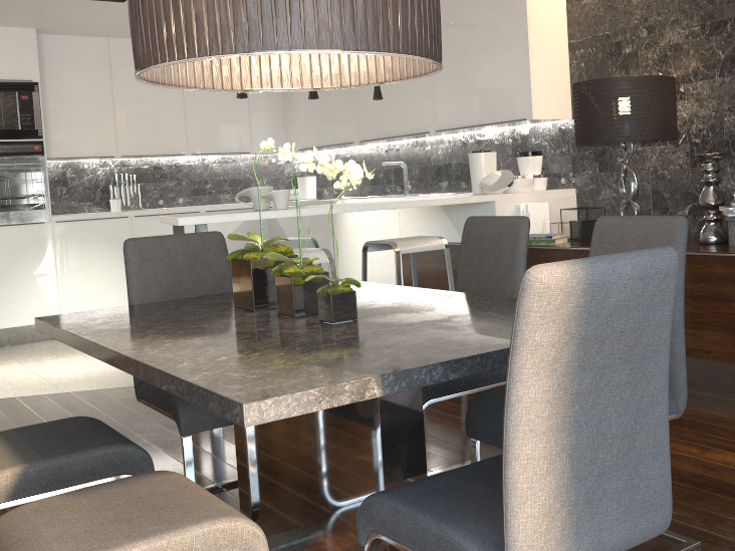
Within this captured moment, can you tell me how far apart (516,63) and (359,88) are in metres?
2.05

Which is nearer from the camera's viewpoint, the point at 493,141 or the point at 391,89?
the point at 493,141

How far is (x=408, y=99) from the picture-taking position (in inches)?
269

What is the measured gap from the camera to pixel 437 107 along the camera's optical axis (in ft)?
21.3

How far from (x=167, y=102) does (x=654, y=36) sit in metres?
4.66

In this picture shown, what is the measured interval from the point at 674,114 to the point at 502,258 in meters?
2.23

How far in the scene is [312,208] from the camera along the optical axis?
4.85m

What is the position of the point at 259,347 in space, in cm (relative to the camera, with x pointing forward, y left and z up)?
(202, 23, -16)

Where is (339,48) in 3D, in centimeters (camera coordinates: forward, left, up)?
(203, 6, 52)

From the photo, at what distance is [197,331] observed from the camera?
233cm

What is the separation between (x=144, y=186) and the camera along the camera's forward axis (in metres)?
8.45

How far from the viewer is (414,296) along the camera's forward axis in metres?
2.69

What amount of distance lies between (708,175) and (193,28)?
327cm

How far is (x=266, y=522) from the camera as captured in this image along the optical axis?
2.69 meters

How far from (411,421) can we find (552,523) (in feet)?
2.17

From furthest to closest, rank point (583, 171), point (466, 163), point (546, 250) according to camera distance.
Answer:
point (466, 163) > point (583, 171) > point (546, 250)

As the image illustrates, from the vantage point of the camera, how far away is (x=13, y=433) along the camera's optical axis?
258 cm

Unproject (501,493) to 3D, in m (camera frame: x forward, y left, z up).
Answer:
(1.73, -0.26, -0.43)

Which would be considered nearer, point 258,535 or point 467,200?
point 258,535

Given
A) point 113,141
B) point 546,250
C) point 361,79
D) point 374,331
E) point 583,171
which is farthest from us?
point 113,141

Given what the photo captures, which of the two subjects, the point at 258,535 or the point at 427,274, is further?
the point at 427,274

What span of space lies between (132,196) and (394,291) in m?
5.80

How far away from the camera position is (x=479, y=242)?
3.24 meters
